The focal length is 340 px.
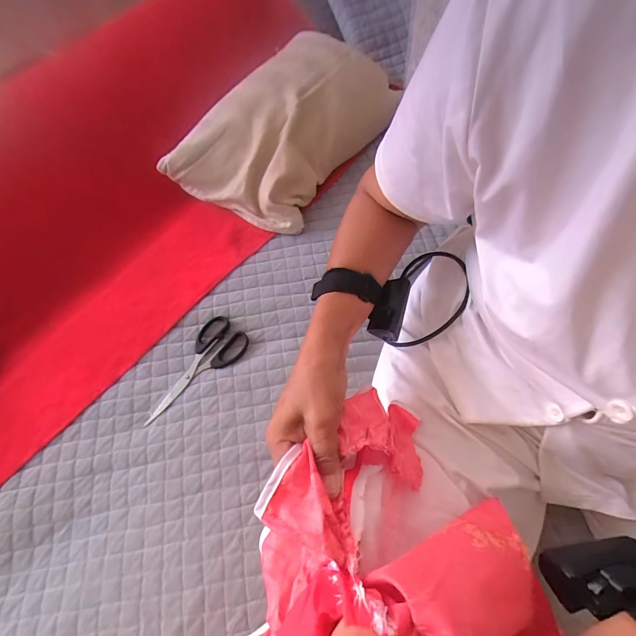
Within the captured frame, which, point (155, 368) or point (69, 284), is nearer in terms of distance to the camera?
point (155, 368)

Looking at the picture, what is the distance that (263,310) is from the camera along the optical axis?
49.5 centimetres

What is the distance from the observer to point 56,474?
0.421 meters

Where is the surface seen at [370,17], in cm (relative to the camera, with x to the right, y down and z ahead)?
(11.5, -65.4, 73.5)

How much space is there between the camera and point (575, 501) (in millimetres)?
339

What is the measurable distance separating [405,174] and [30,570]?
588 mm

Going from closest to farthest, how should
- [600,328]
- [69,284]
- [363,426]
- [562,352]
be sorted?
1. [600,328]
2. [562,352]
3. [363,426]
4. [69,284]

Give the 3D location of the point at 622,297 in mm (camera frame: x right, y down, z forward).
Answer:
(179, -12, 198)

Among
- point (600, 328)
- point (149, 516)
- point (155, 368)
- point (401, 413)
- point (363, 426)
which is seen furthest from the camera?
point (155, 368)

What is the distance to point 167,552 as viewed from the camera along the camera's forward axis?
0.378 m

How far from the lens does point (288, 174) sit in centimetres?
52.4

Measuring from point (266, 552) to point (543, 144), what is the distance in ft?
1.111

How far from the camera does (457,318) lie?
366mm

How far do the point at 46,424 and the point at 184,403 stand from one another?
182mm

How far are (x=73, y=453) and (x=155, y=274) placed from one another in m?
0.260

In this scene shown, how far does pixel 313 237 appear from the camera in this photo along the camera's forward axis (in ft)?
1.814

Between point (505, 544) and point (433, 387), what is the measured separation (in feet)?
0.461

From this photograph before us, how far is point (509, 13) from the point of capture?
152mm

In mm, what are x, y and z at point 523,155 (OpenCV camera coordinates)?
(111, -88, 182)

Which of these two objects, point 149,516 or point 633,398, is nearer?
point 633,398

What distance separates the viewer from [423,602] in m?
0.201

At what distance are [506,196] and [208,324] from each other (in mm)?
398
